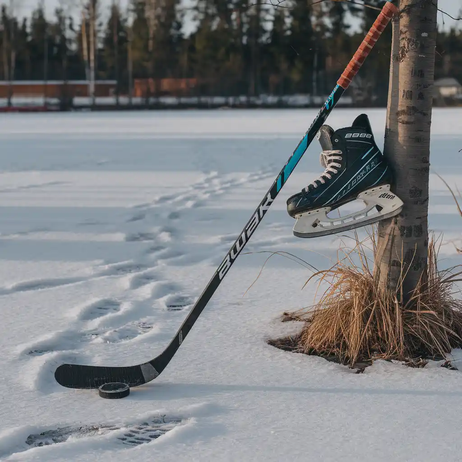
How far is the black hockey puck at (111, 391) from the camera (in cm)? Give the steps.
Edge pixels: (97, 390), (130, 390)
Real size: about 11.3 cm
Size in the image = 130 - 97 = 33 px
Focal length: about 700 px
Depth = focal length * real size / size in the image = 700 * 11.3 / 33 = 239.7 cm
